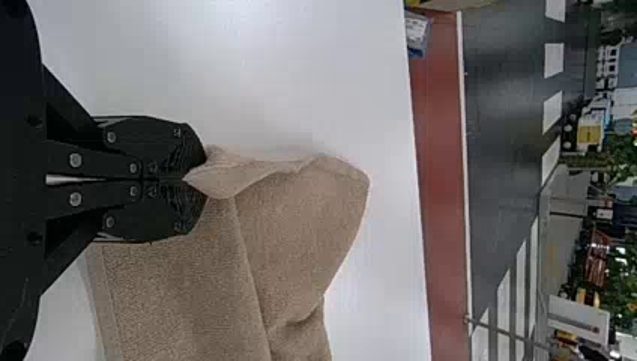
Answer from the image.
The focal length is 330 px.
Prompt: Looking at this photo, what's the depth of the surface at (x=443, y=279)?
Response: About 2.727 m.

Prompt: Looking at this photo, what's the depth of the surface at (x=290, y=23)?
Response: About 0.307 m.

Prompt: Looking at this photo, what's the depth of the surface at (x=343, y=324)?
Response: About 0.397 m.

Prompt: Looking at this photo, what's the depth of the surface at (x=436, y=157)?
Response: About 2.456 m.

